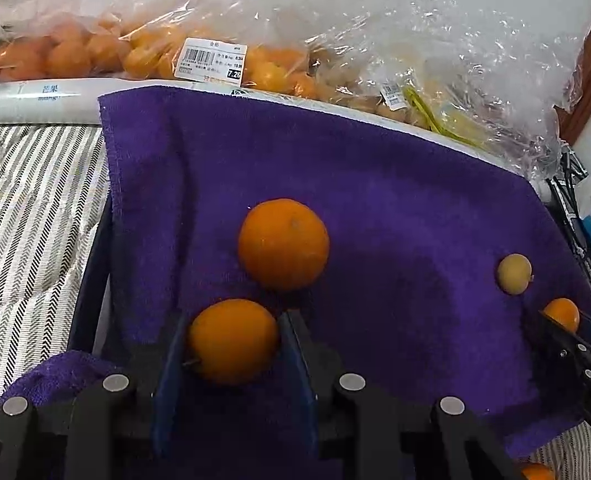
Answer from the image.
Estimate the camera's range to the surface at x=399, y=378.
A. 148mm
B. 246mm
A.
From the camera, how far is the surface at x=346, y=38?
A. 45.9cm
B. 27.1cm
B.
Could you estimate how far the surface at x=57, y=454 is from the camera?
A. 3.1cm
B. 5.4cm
B.
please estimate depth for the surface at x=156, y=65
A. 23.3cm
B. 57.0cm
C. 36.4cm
A.
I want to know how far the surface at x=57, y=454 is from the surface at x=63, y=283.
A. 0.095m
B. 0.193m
A.
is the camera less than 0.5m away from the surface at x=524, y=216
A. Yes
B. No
A.
